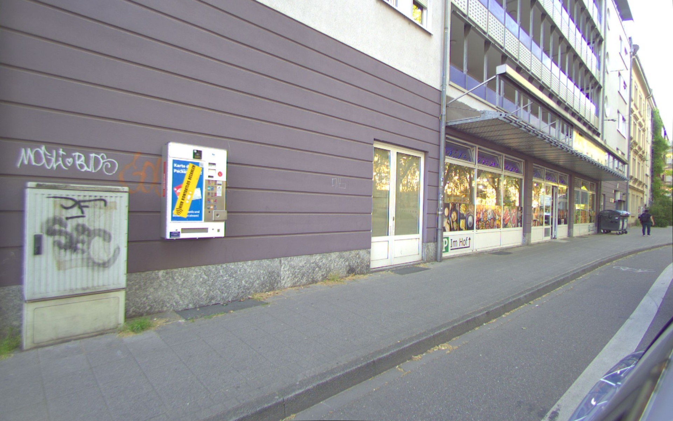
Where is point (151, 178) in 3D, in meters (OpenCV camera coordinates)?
(-2.03, -0.30, 3.90)

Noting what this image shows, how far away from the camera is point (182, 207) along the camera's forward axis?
3.85 metres

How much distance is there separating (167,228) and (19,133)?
151cm

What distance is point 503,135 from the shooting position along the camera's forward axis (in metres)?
9.63

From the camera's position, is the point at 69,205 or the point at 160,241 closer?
the point at 69,205

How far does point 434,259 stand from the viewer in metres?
8.03

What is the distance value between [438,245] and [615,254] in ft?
22.4

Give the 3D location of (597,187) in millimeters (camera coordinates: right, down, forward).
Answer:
(16359, -1109, 21413)

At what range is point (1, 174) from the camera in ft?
10.1

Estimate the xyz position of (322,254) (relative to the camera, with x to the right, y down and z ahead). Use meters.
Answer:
(-0.16, 0.75, 5.68)

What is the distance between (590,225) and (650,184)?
29394mm

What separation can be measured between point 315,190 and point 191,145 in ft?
7.07

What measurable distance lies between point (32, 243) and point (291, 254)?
9.92 feet

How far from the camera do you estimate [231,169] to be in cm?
456

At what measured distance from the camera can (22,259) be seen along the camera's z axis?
305 centimetres

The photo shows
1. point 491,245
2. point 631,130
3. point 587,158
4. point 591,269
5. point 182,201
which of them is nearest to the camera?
point 182,201

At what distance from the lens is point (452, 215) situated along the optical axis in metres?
8.86

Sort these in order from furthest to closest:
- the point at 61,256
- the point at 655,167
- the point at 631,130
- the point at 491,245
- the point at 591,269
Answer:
the point at 655,167, the point at 631,130, the point at 491,245, the point at 591,269, the point at 61,256

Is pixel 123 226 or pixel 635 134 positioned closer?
pixel 123 226

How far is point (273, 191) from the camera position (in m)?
5.01

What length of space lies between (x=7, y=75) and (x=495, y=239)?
37.1 feet

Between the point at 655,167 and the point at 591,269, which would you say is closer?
the point at 591,269

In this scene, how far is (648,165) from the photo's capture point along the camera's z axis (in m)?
38.9
